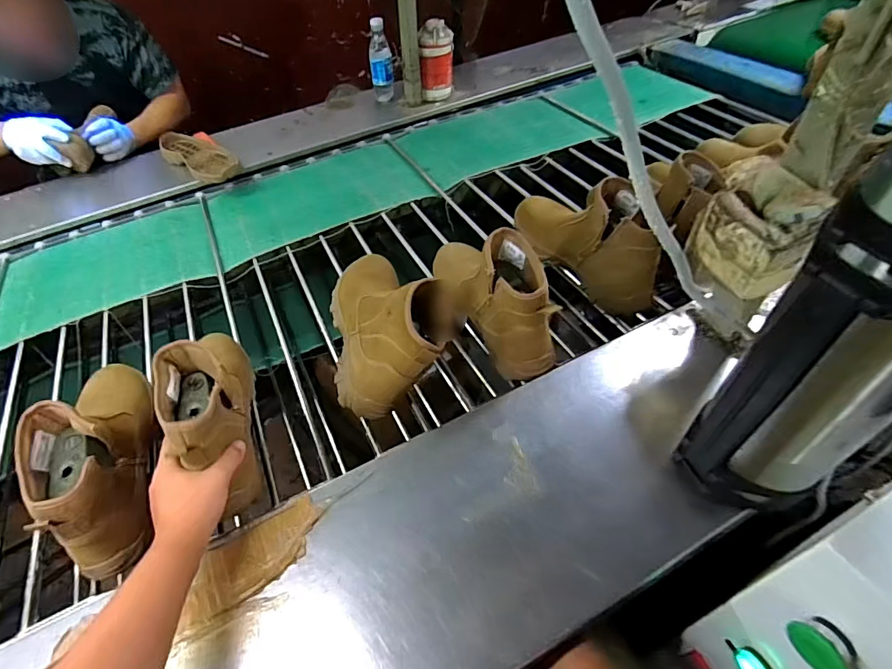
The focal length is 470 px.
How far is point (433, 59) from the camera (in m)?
1.213
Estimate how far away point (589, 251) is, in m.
0.714
